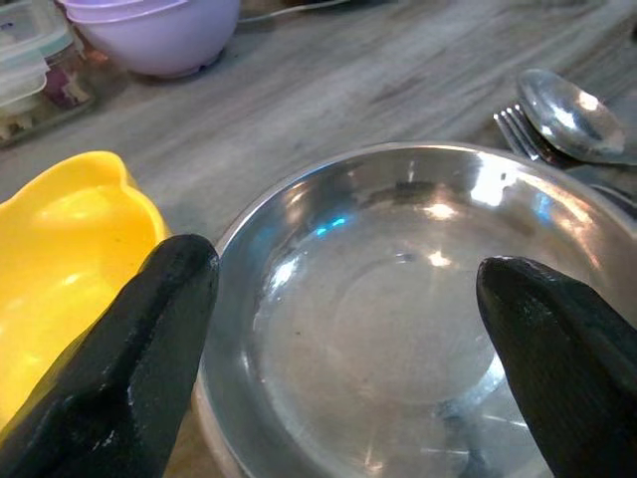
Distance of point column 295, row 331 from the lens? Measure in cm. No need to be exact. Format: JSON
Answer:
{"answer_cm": 16}
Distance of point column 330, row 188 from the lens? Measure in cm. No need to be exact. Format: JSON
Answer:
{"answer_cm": 18}
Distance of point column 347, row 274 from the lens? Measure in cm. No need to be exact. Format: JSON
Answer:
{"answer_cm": 17}
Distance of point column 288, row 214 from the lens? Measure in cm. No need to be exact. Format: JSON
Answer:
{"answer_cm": 18}
